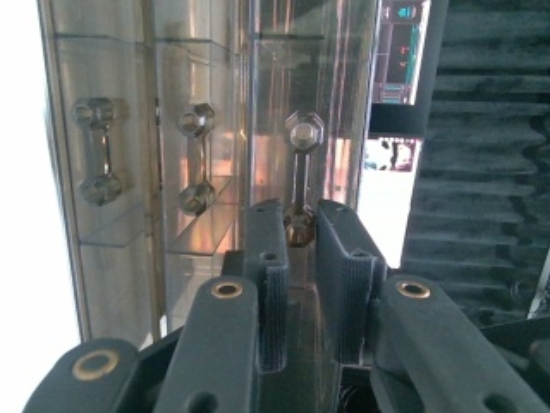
the depth at the point at (x=531, y=112)?
A. 94.2 centimetres
B. 203.8 centimetres
B
is the point at (x=23, y=195) closer than 20 centimetres to the camera
A. No
B. Yes
B
For this image, is the camera closer to the point at (x=179, y=289) or not, when compared with the point at (x=425, y=157)?
A. Yes
B. No
A
dist the point at (x=107, y=264) to the point at (x=23, y=195)?
A. 1.0 centimetres
B. 3.4 centimetres
C. 0.5 centimetres
D. 1.8 centimetres
B
Determine whether the point at (x=411, y=148) or the point at (x=0, y=277) is closer to the camera.
A. the point at (x=0, y=277)
B. the point at (x=411, y=148)
A
Camera-to-point at (x=107, y=264) range?
A. 12.2 centimetres
B. 8.1 centimetres
C. 27.4 centimetres
D. 18.3 centimetres
A
What distance separates the point at (x=411, y=148) from the point at (x=179, y=289)?
A. 322.0 centimetres
B. 183.9 centimetres
B
